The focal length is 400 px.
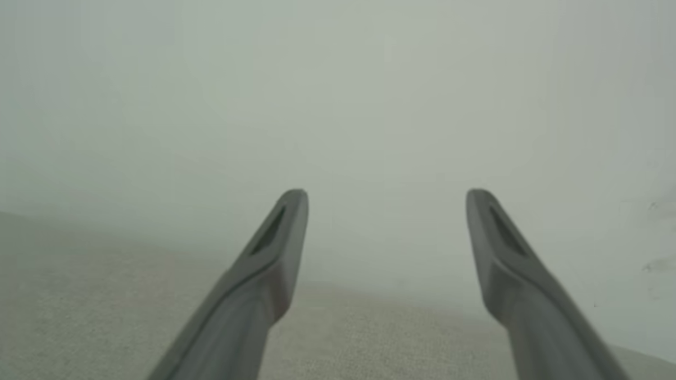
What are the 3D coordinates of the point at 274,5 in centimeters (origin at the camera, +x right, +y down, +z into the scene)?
(-8.9, -26.0, 56.6)

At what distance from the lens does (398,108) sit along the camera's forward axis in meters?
0.559

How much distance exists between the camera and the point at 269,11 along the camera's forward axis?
0.570 meters

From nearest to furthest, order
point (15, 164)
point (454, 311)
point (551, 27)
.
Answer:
point (551, 27) → point (454, 311) → point (15, 164)

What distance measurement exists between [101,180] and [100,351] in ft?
1.576

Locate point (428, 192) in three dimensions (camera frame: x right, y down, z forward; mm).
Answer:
(134, 4, 583)

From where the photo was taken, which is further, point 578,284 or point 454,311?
point 454,311

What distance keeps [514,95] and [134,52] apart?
57.4 centimetres

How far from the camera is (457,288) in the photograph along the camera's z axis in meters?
0.614

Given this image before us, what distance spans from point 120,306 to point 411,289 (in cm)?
40.0

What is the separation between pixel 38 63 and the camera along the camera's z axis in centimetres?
71.0

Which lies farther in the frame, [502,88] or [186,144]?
[186,144]

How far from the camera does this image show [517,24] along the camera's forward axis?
1.586ft

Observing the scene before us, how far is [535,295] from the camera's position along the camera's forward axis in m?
0.072

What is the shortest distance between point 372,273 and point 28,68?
0.680 metres

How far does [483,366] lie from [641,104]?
0.390m

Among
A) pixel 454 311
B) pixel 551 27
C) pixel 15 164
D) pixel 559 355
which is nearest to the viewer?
pixel 559 355

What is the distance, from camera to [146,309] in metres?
0.408

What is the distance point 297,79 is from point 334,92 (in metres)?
0.058

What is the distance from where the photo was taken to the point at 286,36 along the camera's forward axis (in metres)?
0.573

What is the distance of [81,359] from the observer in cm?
34.1

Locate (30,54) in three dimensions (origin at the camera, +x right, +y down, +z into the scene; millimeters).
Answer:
(-517, -229, 709)
